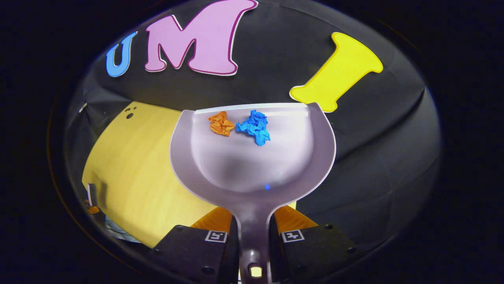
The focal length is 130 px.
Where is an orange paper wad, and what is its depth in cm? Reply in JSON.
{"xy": [221, 123], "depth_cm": 16.9}
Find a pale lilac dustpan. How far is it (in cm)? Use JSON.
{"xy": [252, 157], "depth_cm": 15.5}
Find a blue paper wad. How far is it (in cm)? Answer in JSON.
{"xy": [254, 126], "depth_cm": 16.1}
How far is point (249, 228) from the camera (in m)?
0.085
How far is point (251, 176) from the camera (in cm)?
14.6
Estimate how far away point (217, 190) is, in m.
0.133
